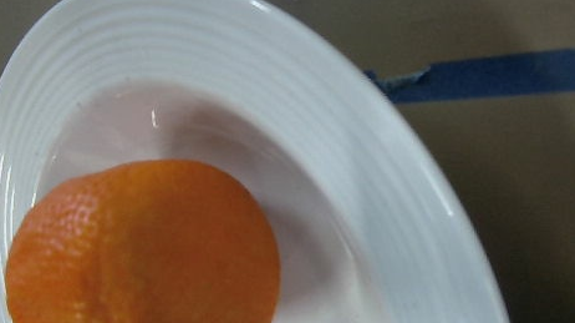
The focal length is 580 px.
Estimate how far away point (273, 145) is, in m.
0.16
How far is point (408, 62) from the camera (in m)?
0.15
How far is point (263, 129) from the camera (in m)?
0.15
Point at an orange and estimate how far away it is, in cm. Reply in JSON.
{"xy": [143, 269], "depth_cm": 13.9}
